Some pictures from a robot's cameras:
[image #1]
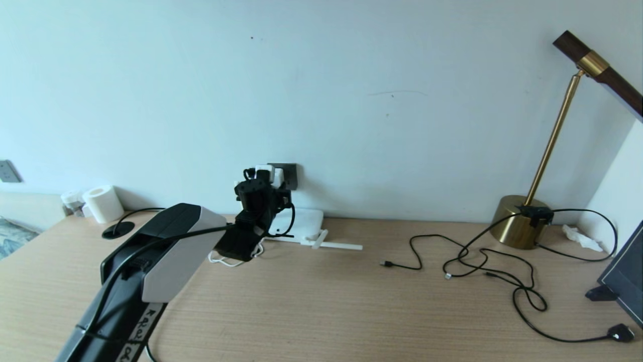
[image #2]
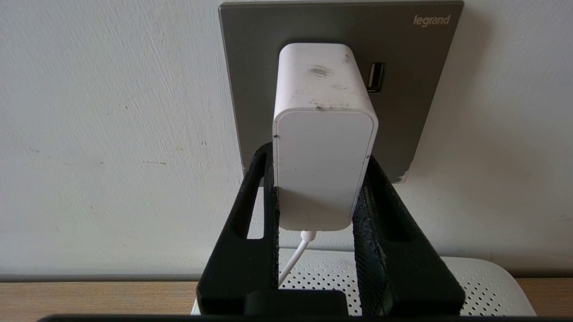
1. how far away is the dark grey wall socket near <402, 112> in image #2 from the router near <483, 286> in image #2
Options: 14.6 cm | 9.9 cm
14.6 cm
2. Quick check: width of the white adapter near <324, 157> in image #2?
3.1 cm
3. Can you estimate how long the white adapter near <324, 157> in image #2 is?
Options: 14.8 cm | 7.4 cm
7.4 cm
